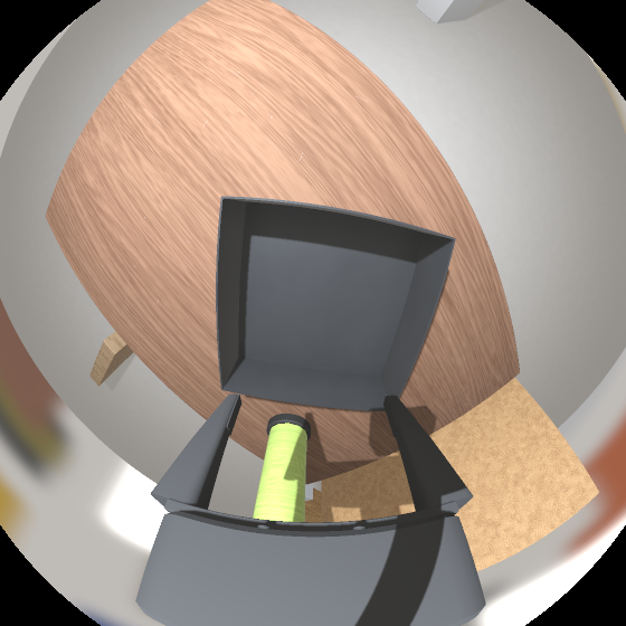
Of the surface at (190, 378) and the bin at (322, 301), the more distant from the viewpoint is the surface at (190, 378).
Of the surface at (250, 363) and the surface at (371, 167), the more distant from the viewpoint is the surface at (250, 363).
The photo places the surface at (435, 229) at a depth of 28.5 cm.
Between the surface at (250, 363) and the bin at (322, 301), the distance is 15.3 cm.
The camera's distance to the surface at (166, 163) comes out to 25.1 cm.
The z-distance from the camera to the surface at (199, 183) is 26.7 cm.
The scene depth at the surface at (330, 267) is 31.0 cm.
